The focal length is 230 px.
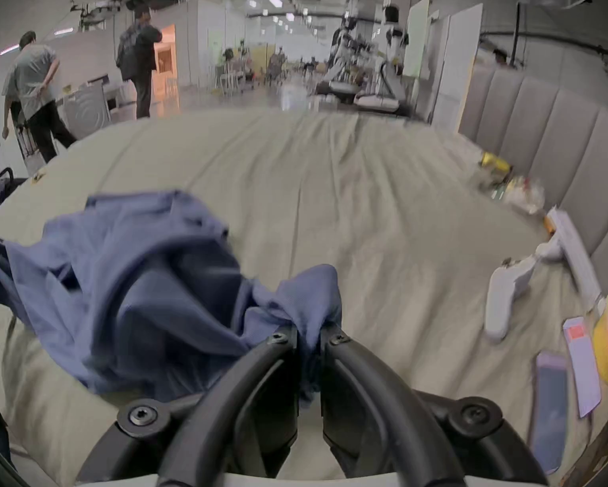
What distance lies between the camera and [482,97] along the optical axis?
54.9 centimetres

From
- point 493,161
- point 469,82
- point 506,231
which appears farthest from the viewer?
point 469,82

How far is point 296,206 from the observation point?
0.34m

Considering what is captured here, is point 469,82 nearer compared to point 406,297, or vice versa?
point 406,297

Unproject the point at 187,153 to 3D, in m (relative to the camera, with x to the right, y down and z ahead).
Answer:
(-0.295, -0.221, 0.490)

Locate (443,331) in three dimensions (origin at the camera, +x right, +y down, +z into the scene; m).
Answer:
(0.147, 0.096, 0.199)

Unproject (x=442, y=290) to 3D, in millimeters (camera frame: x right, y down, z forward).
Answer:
(166, 58, 236)

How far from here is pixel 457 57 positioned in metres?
1.55

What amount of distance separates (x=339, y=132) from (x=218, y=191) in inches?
16.79

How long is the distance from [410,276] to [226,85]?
570.5 cm

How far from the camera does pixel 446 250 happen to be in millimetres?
282

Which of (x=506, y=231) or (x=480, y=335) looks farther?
(x=506, y=231)

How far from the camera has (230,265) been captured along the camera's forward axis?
0.21 m

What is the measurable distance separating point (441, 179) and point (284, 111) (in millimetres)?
662

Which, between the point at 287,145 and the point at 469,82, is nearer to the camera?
the point at 287,145

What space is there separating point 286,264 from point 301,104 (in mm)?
3883

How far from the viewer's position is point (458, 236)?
0.30 meters

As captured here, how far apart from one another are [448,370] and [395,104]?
2.79m

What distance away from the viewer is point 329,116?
2.508 ft

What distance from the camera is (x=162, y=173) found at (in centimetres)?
41.7

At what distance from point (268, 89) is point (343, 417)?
5.90m

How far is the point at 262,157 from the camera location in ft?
1.54

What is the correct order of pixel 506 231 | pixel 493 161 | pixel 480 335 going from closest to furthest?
pixel 480 335 → pixel 506 231 → pixel 493 161
